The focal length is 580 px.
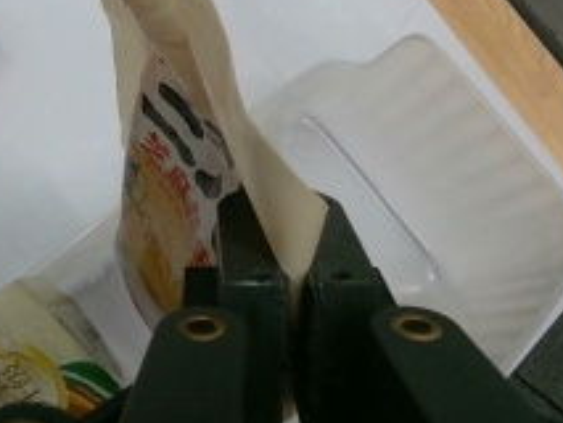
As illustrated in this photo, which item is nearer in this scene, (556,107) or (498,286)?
(498,286)

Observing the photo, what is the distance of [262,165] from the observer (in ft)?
0.292

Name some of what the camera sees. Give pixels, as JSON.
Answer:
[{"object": "spouted pouch", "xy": [175, 165]}]

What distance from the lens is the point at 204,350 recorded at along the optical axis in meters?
0.066

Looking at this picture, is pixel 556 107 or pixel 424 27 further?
pixel 556 107

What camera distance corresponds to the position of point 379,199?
0.337 m

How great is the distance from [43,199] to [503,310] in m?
0.229

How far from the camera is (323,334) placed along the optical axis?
8.0cm

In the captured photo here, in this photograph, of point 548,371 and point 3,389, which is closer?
point 3,389

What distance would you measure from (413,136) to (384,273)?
3.07 inches

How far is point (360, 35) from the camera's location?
367 millimetres

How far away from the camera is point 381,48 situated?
370 mm

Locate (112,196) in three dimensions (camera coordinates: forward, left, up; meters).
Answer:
(0.281, 0.085, 0.007)

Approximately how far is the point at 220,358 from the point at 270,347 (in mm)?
17

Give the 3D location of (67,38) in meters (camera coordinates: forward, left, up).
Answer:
(0.293, 0.114, 0.092)

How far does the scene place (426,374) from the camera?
6.4 centimetres

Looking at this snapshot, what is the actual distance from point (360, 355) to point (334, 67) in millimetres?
232

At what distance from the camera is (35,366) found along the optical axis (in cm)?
13.2
